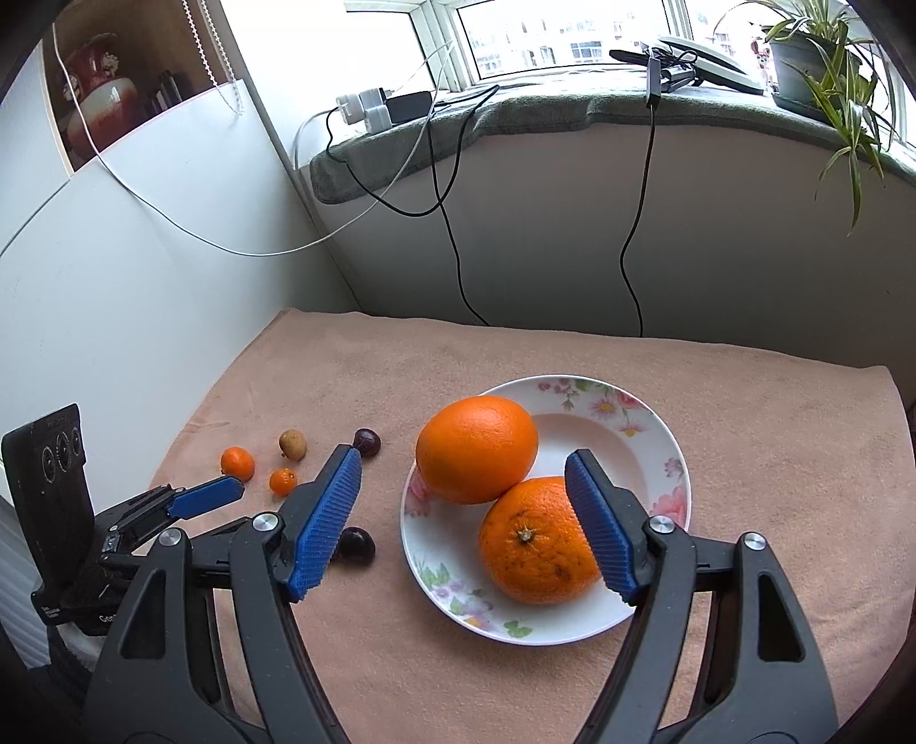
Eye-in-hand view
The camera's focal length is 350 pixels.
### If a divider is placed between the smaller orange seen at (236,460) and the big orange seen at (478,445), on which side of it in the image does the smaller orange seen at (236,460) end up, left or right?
Left.

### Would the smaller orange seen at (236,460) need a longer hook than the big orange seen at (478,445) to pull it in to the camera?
Yes.

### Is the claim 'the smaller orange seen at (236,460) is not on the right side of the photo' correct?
Yes.

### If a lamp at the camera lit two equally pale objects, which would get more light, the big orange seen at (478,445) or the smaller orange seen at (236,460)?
The big orange.

